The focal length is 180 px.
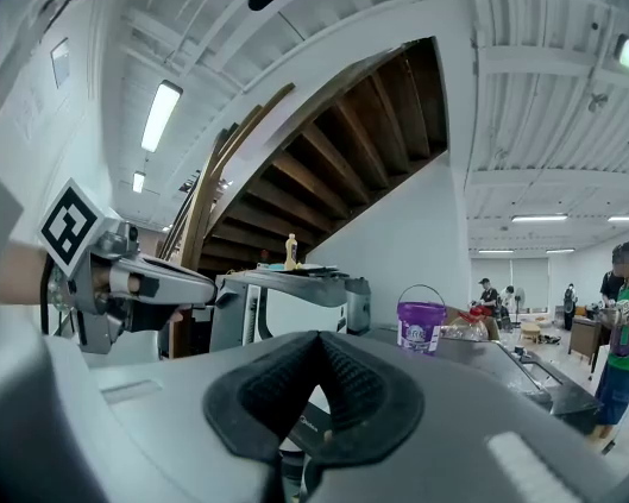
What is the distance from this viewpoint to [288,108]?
1.15 meters

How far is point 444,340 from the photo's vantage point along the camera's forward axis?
0.65 metres

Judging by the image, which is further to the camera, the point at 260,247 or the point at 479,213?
the point at 479,213

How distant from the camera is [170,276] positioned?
136 mm

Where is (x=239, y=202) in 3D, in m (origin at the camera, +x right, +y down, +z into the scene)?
(-0.624, -0.401, 1.400)

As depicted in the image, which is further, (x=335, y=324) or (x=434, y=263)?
(x=434, y=263)

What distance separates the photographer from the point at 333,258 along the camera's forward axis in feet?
6.91

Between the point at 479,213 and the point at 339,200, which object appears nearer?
the point at 339,200

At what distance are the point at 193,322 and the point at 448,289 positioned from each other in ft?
8.15

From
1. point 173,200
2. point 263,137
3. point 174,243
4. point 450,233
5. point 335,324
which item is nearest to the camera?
point 335,324

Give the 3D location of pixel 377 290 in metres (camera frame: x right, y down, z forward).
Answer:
(0.657, 0.415, 1.799)

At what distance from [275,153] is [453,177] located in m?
1.77

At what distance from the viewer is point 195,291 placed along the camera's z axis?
15.0 centimetres

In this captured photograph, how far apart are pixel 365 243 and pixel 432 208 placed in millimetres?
790

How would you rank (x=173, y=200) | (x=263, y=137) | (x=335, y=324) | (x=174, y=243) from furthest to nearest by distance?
(x=173, y=200), (x=174, y=243), (x=263, y=137), (x=335, y=324)

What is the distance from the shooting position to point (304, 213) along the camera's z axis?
1.72 m

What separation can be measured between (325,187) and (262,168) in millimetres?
662

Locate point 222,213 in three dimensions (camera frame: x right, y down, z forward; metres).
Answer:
(-0.698, -0.285, 1.268)

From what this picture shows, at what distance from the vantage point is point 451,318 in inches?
39.44

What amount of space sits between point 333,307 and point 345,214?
1374 mm

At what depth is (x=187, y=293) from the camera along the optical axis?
0.14m

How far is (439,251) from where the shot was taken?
1.52 meters

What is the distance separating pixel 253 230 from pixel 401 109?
1.72 metres
